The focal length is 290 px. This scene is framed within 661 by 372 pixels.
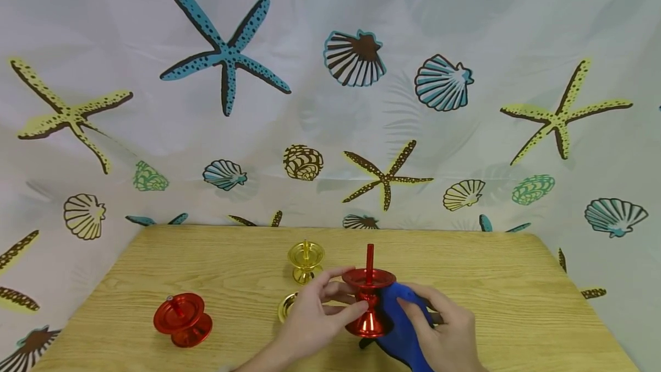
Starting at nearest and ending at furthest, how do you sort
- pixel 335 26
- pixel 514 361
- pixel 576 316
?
1. pixel 335 26
2. pixel 514 361
3. pixel 576 316

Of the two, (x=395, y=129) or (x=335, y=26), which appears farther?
(x=395, y=129)

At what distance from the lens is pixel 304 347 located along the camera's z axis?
335 mm

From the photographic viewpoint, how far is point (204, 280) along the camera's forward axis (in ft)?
2.034

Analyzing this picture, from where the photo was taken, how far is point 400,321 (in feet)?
1.244

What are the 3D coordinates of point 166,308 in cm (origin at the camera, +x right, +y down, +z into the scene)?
(-26.0, 21.5, 47.9)

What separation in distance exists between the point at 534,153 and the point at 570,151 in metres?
0.070

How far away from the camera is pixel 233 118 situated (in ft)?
1.739

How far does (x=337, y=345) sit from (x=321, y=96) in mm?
476

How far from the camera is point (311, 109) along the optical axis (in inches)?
19.91

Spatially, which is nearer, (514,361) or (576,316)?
(514,361)

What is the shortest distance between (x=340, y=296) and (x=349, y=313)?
0.071 metres

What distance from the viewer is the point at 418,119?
51.4cm

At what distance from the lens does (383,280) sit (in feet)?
1.307

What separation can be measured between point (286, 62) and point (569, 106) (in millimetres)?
488

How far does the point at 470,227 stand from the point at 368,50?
1.784 ft

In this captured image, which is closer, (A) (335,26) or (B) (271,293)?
(A) (335,26)

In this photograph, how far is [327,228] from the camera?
748 mm

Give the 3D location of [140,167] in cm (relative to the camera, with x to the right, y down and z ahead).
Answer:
(-39.2, -4.3, 62.6)

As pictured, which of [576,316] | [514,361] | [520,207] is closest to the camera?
[514,361]

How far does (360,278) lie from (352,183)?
0.875 feet

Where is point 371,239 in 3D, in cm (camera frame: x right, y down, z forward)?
(10.1, 14.5, 71.1)

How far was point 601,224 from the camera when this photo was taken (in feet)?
1.807
